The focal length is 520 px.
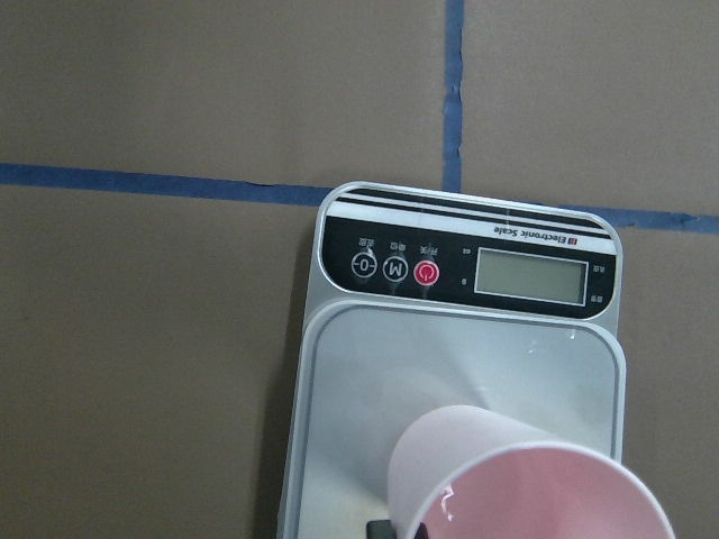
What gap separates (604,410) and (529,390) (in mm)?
36

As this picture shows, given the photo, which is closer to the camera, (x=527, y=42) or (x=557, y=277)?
(x=557, y=277)

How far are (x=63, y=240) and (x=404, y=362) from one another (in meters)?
0.169

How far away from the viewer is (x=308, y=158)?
0.260 meters

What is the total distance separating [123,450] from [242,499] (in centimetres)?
6.0

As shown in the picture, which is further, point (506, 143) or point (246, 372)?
point (506, 143)

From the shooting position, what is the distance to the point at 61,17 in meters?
0.251

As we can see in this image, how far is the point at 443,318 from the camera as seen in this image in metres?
0.227

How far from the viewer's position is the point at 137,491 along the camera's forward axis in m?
0.242

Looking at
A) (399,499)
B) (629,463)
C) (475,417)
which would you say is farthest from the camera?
(629,463)

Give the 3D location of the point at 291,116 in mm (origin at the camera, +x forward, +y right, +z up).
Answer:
(260, -34, 78)

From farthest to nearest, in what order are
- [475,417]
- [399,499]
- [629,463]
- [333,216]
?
1. [629,463]
2. [333,216]
3. [475,417]
4. [399,499]

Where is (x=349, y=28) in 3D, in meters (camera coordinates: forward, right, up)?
(0.266, -0.005, 0.124)

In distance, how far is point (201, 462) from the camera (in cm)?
24.6

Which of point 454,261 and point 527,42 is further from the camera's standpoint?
point 527,42

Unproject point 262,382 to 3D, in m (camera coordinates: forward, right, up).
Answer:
(0.251, -0.047, -0.053)

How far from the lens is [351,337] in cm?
22.2

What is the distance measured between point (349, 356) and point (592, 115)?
0.183 metres

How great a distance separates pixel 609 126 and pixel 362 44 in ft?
0.451

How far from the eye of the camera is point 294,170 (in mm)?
258

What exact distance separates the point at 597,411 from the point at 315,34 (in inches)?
8.84

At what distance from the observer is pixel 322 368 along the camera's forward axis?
22.1cm

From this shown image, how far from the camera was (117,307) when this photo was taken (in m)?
0.246
